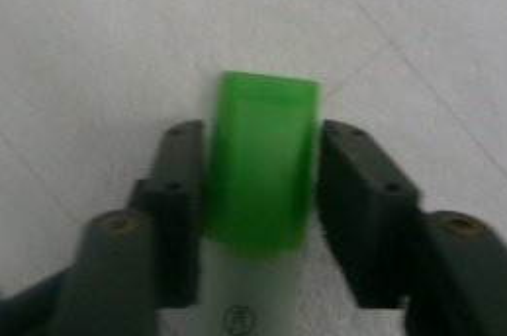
What length does the translucent bright green cap have in meters? Just the number.
0.035
check: width of the translucent bright green cap < 0.01 m? True or false?
false
What's the range from the camera to the translucent bright green cap in meters? Just the number.
0.085
